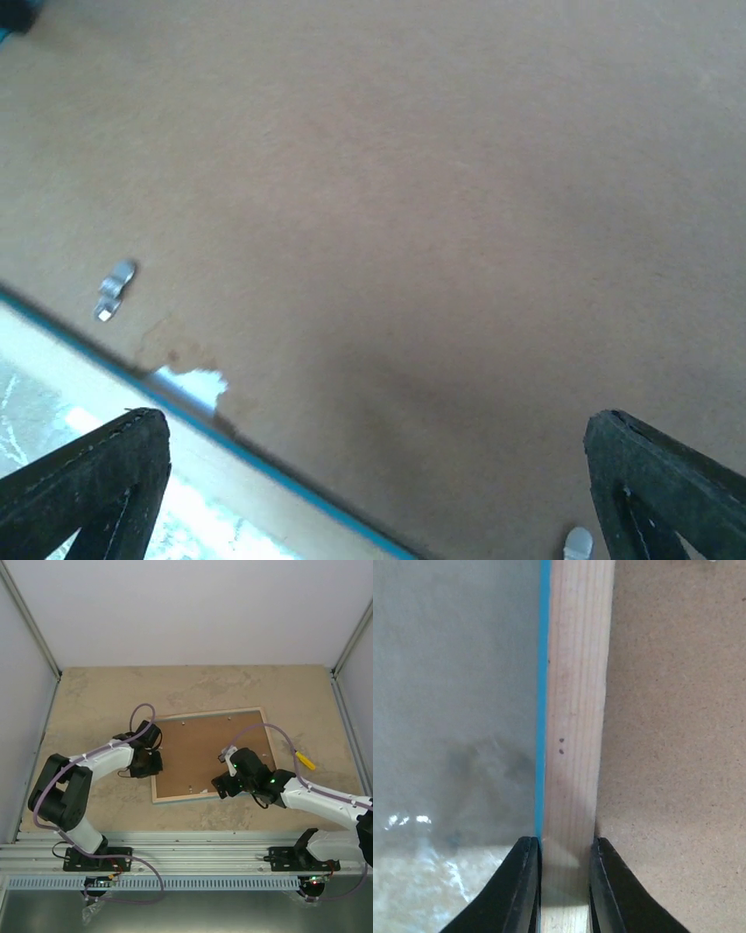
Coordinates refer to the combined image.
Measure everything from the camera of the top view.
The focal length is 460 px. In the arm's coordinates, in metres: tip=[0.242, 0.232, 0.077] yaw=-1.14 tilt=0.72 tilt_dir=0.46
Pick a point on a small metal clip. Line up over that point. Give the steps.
Small metal clip: pixel (115, 289)
Spot straight below the gripper: (382, 421)
Gap right in the picture ≈ -0.104 m
Gap up in the picture ≈ 0.048 m
Picture right, in the arm's axes = (cos(yaw), sin(yaw)) = (cos(-1.14), sin(-1.14)) = (0.418, -0.909)
Picture up, in the arm's axes = (-sin(yaw), cos(yaw)) = (0.909, 0.418)
Move = gap right · picture right + gap up · picture up = -0.104 · (0.418, -0.909) + 0.048 · (0.909, 0.418) = (0.000, 0.115) m
Target = tip + move = (0.242, 0.232) + (0.000, 0.115) = (0.242, 0.347) m
Length of the move = √(0.000² + 0.115²) = 0.115 m
Already lined up (within 0.02 m)? 0.115 ≥ 0.02, so no
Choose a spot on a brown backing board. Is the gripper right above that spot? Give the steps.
Brown backing board: pixel (408, 175)
Spot straight below the gripper: (382, 421)
Gap right in the picture ≈ 0.009 m
Gap up in the picture ≈ 0.092 m
Picture right, in the arm's axes = (cos(yaw), sin(yaw)) = (cos(-1.14), sin(-1.14)) = (0.418, -0.909)
Picture up, in the arm's axes = (-sin(yaw), cos(yaw)) = (0.909, 0.418)
Move = gap right · picture right + gap up · picture up = 0.009 · (0.418, -0.909) + 0.092 · (0.909, 0.418) = (0.087, 0.030) m
Target = tip + move = (0.242, 0.232) + (0.087, 0.030) = (0.329, 0.262) m
Length of the move = √(0.087² + 0.030²) = 0.092 m
Lined up (within 0.02 m)? 0.092 ≥ 0.02, so no
